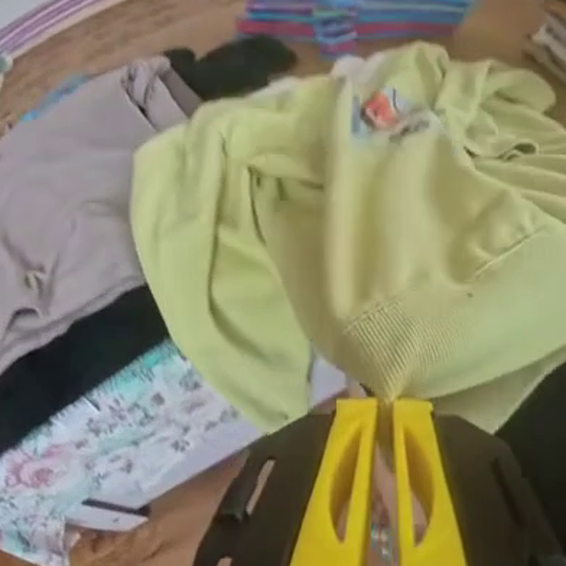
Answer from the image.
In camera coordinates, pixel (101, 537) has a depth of 31.3 inches.
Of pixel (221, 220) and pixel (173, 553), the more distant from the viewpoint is pixel (173, 553).
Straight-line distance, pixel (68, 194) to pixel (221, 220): 10.5 inches.
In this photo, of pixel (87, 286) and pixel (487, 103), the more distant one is pixel (487, 103).
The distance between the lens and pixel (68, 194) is 20.9 inches.
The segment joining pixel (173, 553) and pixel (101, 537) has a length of 7.9 inches.
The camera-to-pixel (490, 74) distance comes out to 19.5 inches.
